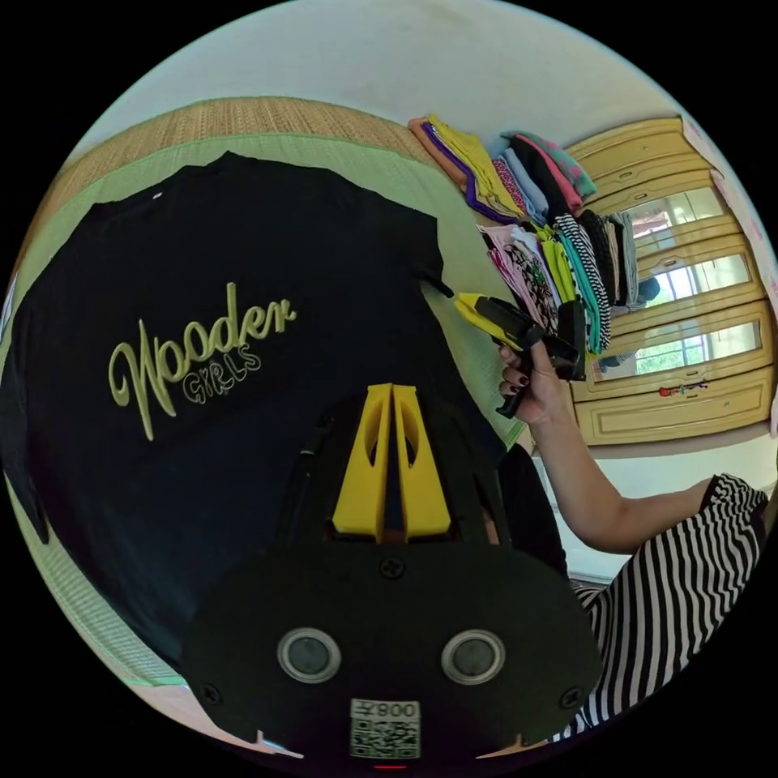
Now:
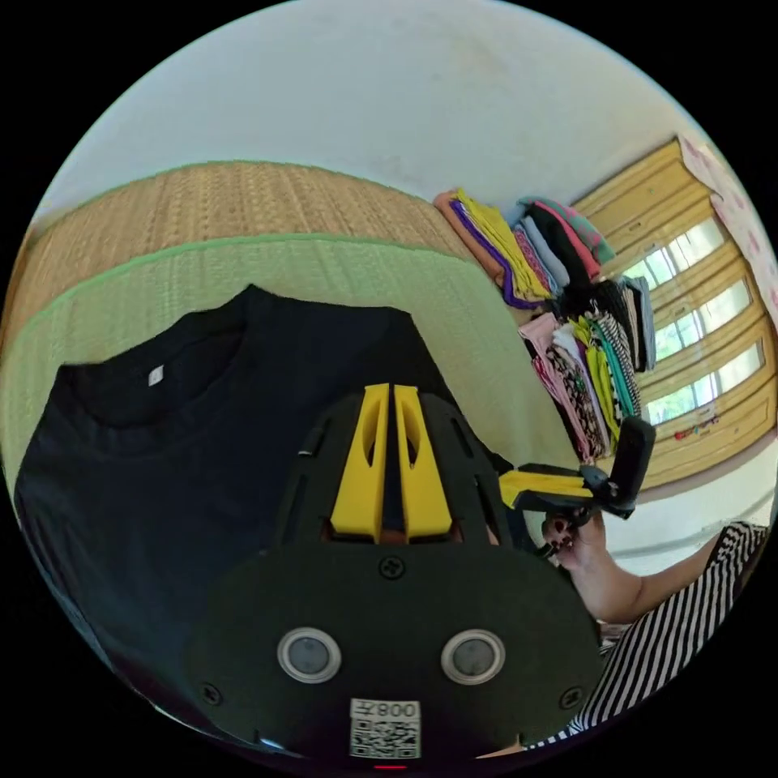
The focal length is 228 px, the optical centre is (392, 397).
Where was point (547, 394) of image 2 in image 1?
[505, 284]
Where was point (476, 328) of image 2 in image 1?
[419, 203]
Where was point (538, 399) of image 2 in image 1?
[490, 280]
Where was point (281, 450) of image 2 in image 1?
[219, 225]
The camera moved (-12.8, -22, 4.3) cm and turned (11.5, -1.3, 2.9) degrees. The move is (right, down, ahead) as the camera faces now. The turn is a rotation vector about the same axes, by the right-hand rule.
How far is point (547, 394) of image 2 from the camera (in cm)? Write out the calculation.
Match in image 1: (505, 284)
Lens distortion: too large to triangulate
Depth by eye: about 59.0 cm
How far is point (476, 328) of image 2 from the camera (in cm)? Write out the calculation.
Match in image 1: (419, 203)
Lens distortion: too large to triangulate
Depth by eye: about 46.5 cm
